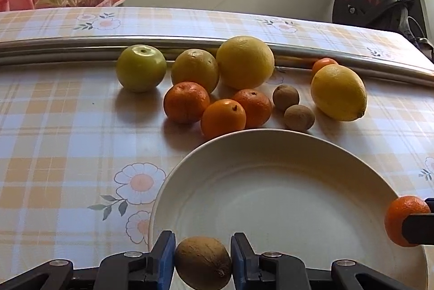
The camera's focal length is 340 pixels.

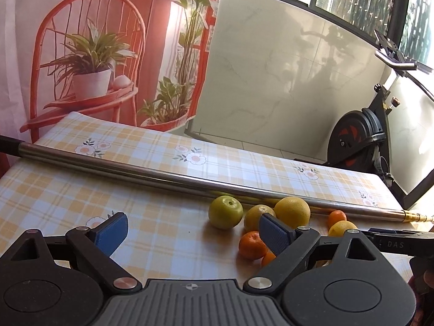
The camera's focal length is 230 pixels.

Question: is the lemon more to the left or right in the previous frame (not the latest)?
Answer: right

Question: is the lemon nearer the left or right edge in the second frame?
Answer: right

